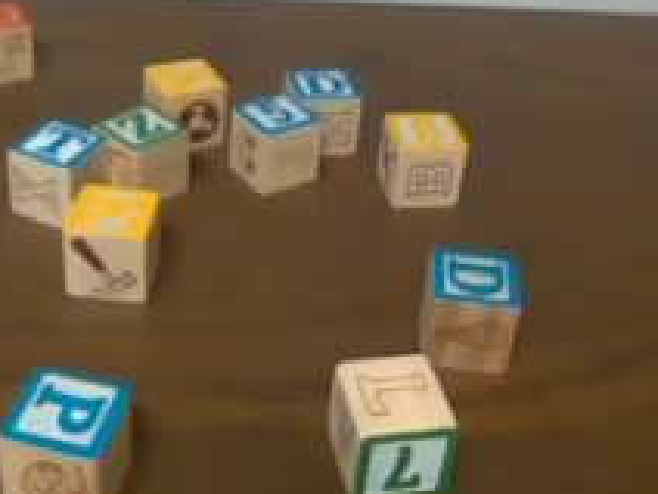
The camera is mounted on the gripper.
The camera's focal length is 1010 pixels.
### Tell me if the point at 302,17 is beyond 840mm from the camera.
No.

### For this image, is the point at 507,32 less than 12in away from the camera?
No.

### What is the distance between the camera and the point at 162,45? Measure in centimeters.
55

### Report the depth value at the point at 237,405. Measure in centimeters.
34

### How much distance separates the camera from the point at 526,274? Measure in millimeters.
408

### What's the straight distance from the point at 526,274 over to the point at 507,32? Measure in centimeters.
24

